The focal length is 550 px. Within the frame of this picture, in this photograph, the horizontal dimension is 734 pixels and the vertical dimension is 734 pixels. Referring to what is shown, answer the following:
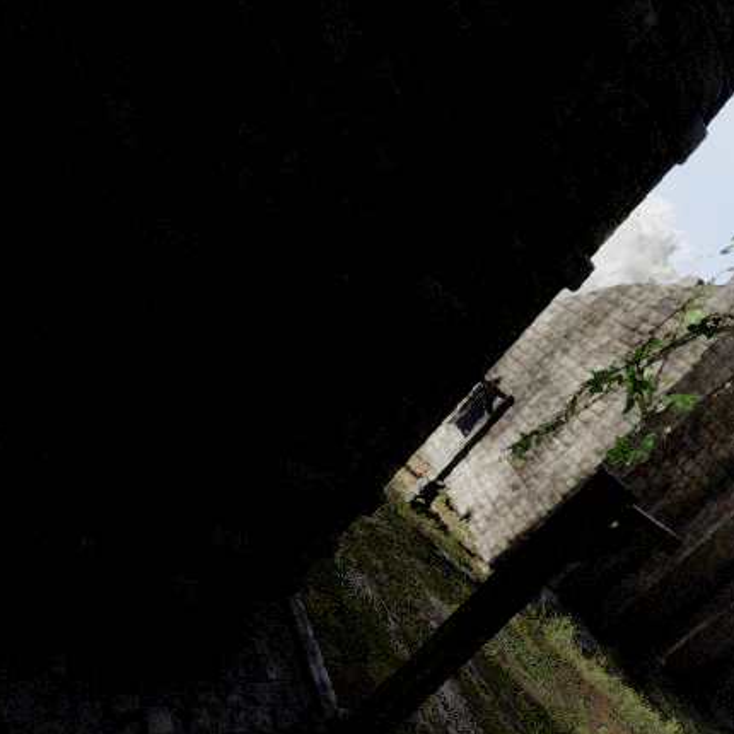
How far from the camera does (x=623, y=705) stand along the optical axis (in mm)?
14062

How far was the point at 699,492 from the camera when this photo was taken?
703 inches

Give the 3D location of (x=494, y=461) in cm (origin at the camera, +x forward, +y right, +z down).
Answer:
(2043, 493, 371)

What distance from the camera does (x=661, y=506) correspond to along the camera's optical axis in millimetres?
17810

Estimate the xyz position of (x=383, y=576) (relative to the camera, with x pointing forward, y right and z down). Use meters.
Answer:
(12.24, 0.41, 4.90)

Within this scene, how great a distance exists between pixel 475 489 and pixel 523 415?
132 inches

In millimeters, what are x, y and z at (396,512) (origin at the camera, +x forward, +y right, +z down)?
(16049, 947, 4458)

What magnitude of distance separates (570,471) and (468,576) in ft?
15.5

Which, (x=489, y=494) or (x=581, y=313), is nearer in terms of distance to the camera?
(x=489, y=494)

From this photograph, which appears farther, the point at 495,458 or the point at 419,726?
the point at 495,458

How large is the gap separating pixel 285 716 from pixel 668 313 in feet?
54.7

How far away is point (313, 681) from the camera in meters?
6.96

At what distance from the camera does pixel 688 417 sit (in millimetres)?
16525

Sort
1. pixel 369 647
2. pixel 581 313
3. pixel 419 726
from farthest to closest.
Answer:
1. pixel 581 313
2. pixel 369 647
3. pixel 419 726

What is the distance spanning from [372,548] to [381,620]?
8.07ft

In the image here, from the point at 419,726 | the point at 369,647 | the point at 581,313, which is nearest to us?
the point at 419,726

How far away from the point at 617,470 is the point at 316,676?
12.6 metres

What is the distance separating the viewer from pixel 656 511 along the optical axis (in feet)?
58.6

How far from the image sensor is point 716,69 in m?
4.43

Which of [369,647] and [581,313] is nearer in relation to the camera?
[369,647]

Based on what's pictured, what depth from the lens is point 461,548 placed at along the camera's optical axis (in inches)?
671

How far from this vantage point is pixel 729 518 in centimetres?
1802

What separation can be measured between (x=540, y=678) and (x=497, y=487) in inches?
300
